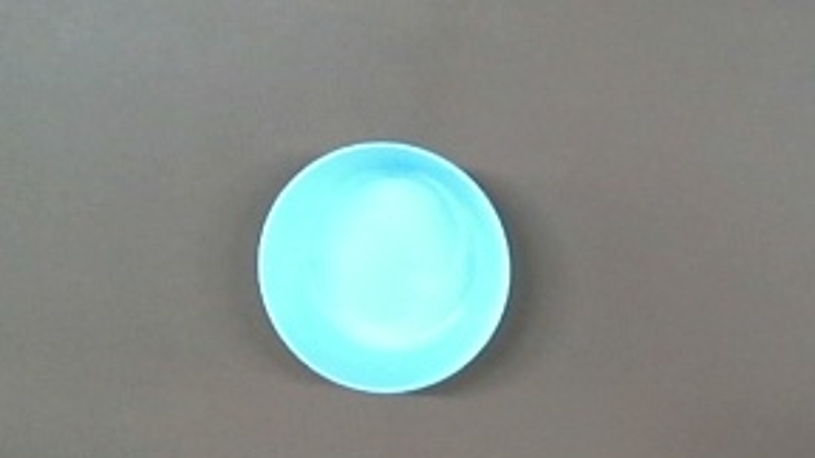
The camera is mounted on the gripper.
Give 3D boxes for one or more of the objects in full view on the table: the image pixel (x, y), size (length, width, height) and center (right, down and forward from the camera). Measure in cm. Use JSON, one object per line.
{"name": "light blue bowl", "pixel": [383, 267], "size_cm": [11.9, 11.7, 2.7], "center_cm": [-1.0, 1.9, 55.3]}

